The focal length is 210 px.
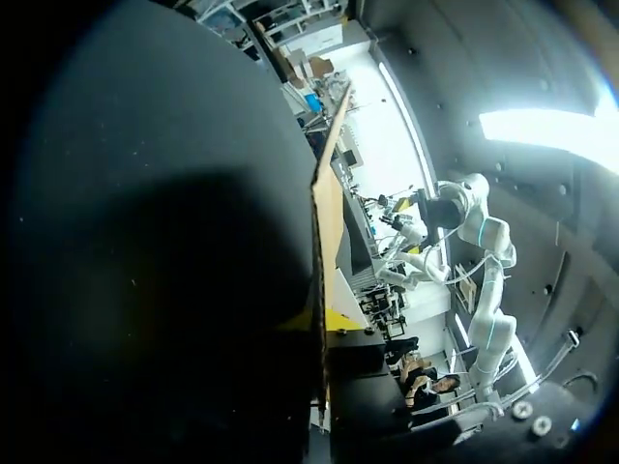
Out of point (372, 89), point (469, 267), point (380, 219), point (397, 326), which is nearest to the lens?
point (380, 219)

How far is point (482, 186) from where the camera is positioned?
478 millimetres

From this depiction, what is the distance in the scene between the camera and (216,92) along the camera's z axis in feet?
0.605

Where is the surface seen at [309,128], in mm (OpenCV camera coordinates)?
(-177, -2295, 3758)

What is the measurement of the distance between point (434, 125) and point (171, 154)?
490.1 cm

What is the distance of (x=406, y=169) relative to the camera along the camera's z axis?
4.263 metres

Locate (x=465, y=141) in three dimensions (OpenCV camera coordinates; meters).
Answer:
(2.852, -1.895, 2.844)

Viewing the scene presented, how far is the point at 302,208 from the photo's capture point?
34.8 centimetres

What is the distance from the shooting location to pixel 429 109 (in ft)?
10.795

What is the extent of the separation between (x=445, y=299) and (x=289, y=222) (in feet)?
20.427

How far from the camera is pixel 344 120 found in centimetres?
401.7

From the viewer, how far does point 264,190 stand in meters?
0.236

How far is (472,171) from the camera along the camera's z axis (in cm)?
304.6

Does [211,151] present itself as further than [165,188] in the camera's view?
Yes

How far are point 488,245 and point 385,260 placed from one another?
1.652 metres

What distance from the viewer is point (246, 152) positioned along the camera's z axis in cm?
22.1

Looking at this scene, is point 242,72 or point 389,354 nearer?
point 242,72

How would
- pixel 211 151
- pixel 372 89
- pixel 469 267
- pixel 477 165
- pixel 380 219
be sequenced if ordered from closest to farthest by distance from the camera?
pixel 211 151, pixel 380 219, pixel 477 165, pixel 372 89, pixel 469 267

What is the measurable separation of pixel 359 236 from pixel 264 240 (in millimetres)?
1121

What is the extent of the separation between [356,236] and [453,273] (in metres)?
4.900

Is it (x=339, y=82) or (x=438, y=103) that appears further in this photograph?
(x=339, y=82)

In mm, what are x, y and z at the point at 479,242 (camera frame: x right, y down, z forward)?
(480, 9, 470)

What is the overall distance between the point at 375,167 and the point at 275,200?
4.630m
